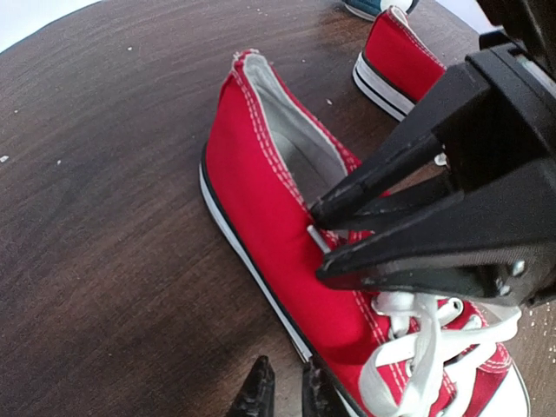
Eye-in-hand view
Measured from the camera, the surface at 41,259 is 0.124 m away.
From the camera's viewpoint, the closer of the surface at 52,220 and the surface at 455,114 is the surface at 455,114.
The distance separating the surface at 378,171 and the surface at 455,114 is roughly 0.031 m.
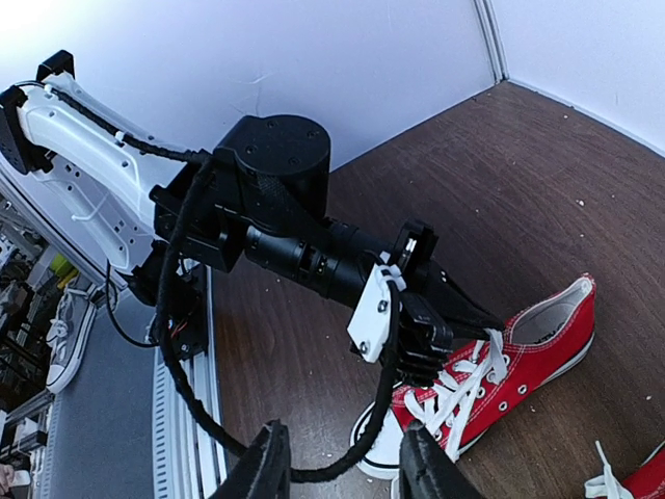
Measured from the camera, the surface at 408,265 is 0.229 m away.
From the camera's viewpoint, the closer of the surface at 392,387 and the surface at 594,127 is the surface at 392,387.
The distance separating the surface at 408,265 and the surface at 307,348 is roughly 0.231 m.
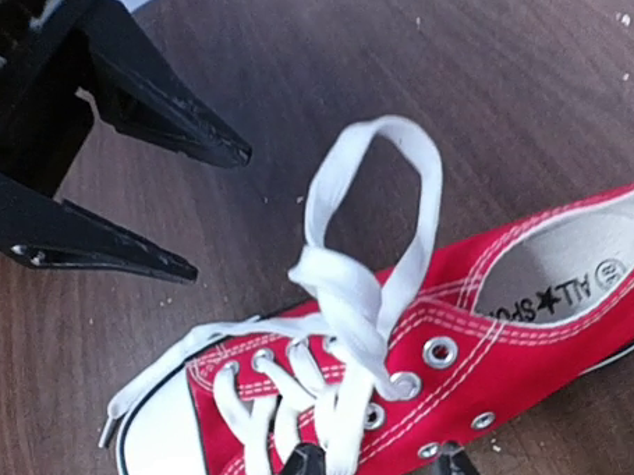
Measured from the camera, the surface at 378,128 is 0.126 m away.
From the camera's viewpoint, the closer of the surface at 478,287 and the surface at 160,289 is the surface at 478,287.
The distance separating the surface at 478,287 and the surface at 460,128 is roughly 0.130 m.
